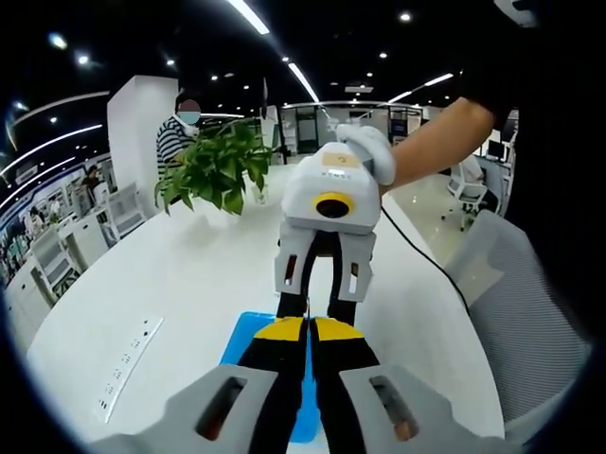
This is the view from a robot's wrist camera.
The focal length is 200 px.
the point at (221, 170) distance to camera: 48 cm
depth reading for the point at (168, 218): 79 cm
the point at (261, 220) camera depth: 67 cm
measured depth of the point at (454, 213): 231 cm
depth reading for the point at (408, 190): 326 cm
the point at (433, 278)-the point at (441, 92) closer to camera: the point at (433, 278)
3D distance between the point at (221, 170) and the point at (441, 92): 637 cm
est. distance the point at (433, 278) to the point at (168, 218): 104 cm
